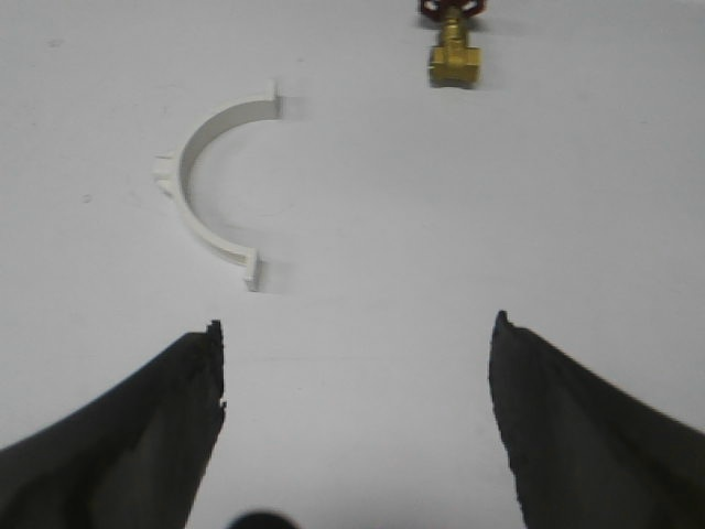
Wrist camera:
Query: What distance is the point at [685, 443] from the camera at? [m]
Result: about 0.07m
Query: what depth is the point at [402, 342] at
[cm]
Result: about 32cm
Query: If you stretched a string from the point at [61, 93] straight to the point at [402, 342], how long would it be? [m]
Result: about 0.30m
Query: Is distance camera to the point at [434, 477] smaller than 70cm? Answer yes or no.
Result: yes
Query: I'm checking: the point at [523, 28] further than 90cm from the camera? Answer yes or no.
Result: no
